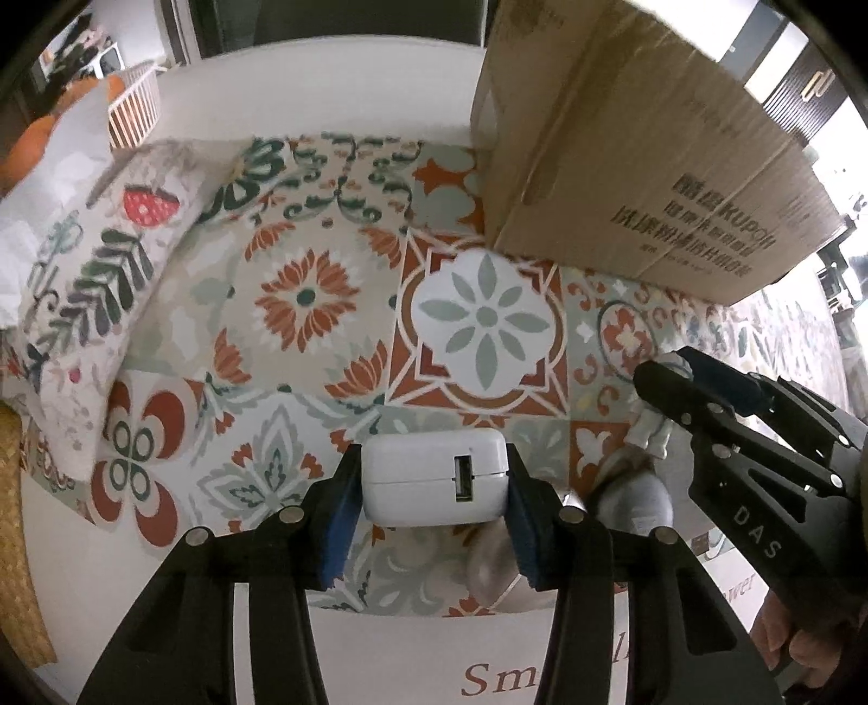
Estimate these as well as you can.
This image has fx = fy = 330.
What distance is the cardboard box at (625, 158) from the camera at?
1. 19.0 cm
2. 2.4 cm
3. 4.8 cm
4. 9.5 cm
4
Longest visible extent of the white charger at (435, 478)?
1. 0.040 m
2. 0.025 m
1
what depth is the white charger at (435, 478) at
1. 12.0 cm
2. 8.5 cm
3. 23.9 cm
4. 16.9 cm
2
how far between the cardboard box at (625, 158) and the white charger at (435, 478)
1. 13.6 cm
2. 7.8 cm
1
